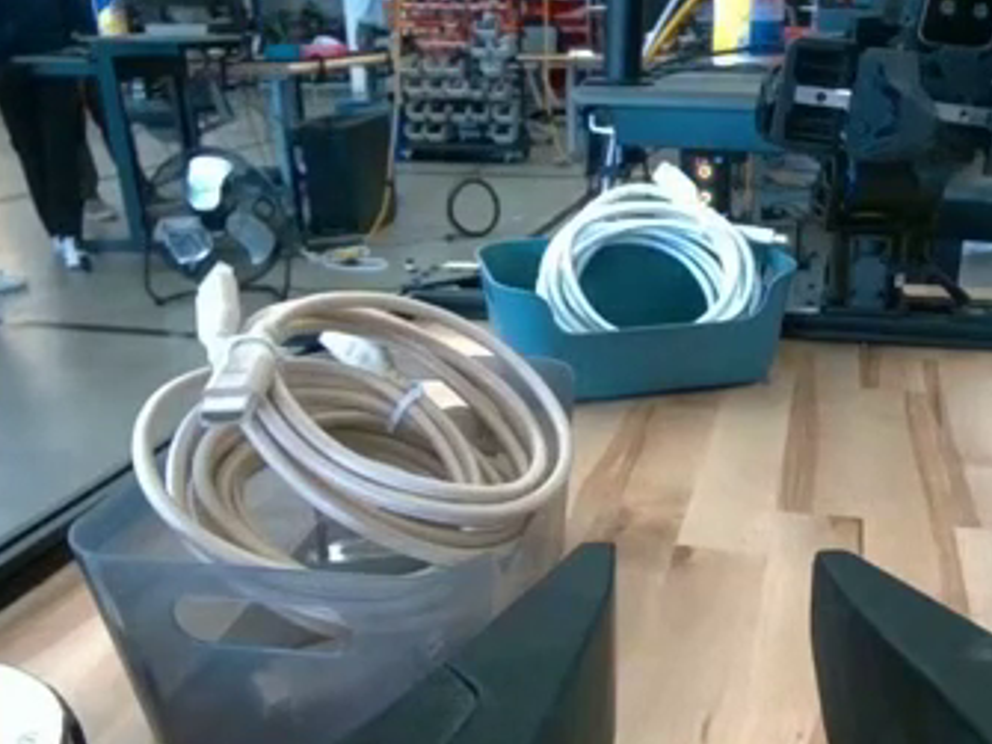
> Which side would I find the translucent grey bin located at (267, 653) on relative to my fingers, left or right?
Left, I think.
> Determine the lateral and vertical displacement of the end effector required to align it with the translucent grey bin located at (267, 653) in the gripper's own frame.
It's 12.9 centimeters left and 12.4 centimeters down.
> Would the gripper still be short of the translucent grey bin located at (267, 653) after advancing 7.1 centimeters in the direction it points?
Yes.
